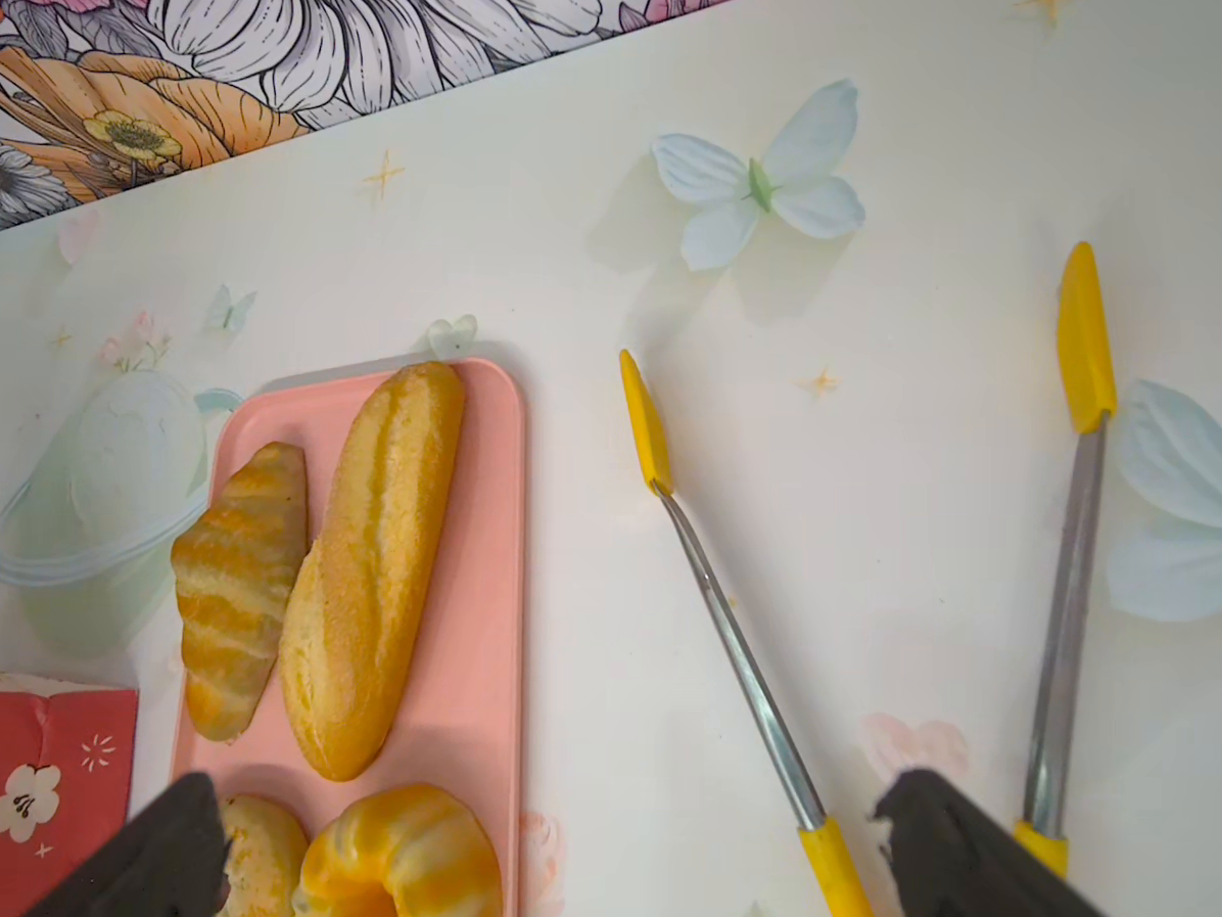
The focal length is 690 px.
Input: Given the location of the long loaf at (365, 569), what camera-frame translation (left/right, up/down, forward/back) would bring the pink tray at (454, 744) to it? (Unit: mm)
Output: left by 43, up by 81, back by 3
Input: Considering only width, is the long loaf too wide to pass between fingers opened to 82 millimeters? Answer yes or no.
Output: no
